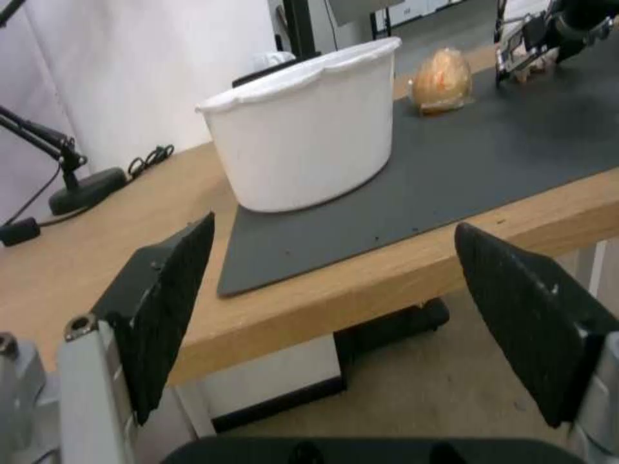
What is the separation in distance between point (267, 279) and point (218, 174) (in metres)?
0.32

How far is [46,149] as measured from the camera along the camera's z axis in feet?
2.02

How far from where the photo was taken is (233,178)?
0.33 metres

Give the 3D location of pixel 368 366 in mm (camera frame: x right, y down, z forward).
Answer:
(228, 387, 1200)

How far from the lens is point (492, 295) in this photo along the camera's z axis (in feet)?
0.33

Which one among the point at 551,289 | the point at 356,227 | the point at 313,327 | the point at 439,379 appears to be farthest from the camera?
the point at 439,379

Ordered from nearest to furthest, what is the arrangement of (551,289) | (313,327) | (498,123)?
(551,289) < (313,327) < (498,123)

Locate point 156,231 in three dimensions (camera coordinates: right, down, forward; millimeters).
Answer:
(-195, -1, 398)

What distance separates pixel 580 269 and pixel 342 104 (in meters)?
1.13

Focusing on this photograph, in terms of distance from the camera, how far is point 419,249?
22.9 centimetres

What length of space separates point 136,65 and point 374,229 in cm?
74.2

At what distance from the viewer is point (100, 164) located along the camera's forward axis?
809 mm

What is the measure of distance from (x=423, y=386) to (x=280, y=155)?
1002mm

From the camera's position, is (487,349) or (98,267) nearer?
(98,267)

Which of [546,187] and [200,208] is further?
[200,208]

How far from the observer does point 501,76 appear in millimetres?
454

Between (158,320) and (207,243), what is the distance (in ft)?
0.13

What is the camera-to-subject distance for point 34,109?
0.72 m

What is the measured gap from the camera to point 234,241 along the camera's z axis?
12.21 inches

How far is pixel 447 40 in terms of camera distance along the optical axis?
2.85 m

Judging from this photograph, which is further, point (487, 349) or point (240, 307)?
point (487, 349)

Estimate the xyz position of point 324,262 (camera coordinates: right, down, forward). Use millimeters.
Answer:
(12, 18, 244)

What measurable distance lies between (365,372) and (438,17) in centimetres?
263.2
